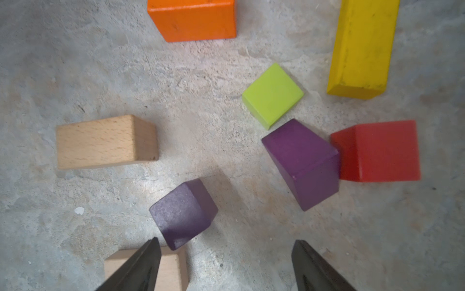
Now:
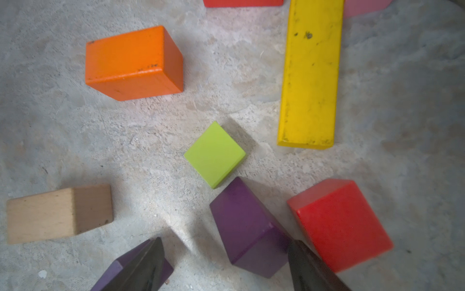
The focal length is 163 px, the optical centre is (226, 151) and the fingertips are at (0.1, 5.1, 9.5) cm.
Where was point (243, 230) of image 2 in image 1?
[304, 157]
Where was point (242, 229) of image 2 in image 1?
[304, 156]
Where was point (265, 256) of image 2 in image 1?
[319, 183]
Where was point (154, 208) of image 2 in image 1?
[201, 149]
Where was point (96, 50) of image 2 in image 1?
out of view
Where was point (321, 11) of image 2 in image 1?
out of view
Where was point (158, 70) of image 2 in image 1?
[230, 4]
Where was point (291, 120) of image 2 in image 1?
[349, 66]
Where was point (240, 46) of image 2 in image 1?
out of view
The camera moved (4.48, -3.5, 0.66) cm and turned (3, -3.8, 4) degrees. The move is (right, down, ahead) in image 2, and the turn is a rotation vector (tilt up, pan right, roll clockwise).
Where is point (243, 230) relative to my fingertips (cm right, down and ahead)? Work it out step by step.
Same point in image 1: (304, 157)
Lens distortion: small
With the camera's turn undone = (304, 157) rotated by (-3, 3.8, -4) degrees = (318, 160)
Shift in x = 318 − 243 = 75 px
Pixels from centre = 318 − 226 = 92 px
Depth = (focal length × move right − pixels from centre × move ahead) / shift = (163 × 4.48 − 92 × 0.66) / 75 = (730.24 − 60.72) / 75 = 669.52 / 75 = 8.9 cm
Right of the camera ≈ 0.9 cm
Down from the camera ≈ 4.0 cm
Offset = (right, down, depth) − fingertips = (0.9, 4.0, 8.9) − (0.1, 5.1, 9.5) = (0.8, -1.1, -0.6) cm
Would closing now pinch that exact spot? maybe
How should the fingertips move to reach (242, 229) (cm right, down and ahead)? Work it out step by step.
Same point in image 1: (304, 156)
Lens distortion: small
With the camera's turn undone = (304, 156) rotated by (-3, 3.8, -4) degrees = (318, 159)
Shift in x = 318 − 242 = 76 px
Pixels from centre = 318 − 226 = 92 px
Depth = (focal length × move right − pixels from centre × move ahead) / shift = (163 × 4.48 − 92 × 0.66) / 76 = (730.24 − 60.72) / 76 = 669.52 / 76 = 8.8 cm
Right of the camera ≈ 0.9 cm
Down from the camera ≈ 3.9 cm
Offset = (right, down, depth) − fingertips = (0.9, 3.9, 8.8) − (0.1, 5.1, 9.5) = (0.8, -1.2, -0.7) cm
Would closing now pinch that exact spot? maybe
